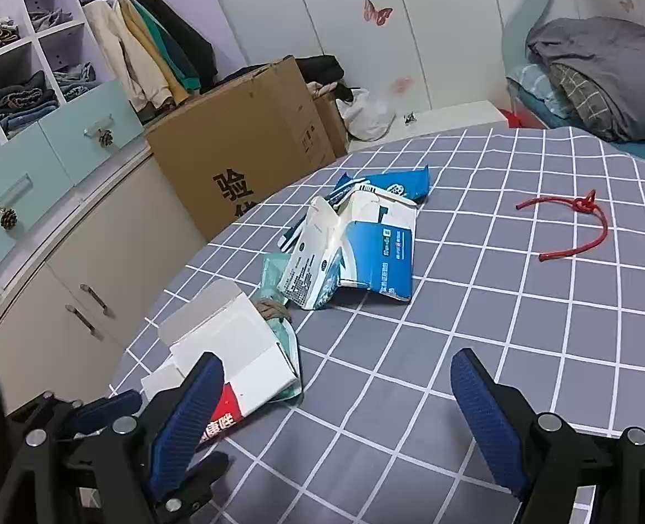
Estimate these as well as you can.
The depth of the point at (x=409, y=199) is 28 cm.
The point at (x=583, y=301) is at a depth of 16 cm.
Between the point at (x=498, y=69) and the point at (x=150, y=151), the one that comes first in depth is the point at (x=150, y=151).
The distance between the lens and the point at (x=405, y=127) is 129 cm.
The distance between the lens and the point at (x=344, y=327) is 22 cm.
